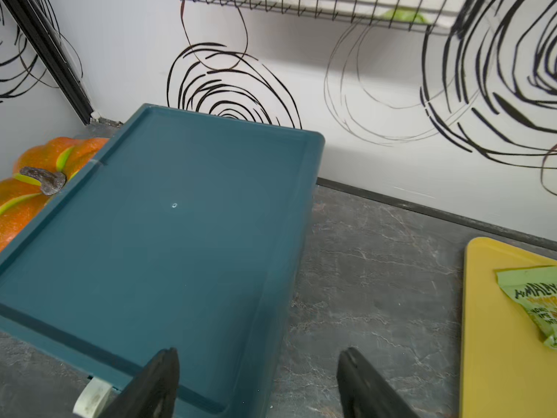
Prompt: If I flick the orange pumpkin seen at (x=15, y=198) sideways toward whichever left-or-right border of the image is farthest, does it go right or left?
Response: right

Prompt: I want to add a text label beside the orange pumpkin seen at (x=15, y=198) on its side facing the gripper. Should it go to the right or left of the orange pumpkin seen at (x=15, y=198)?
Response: right

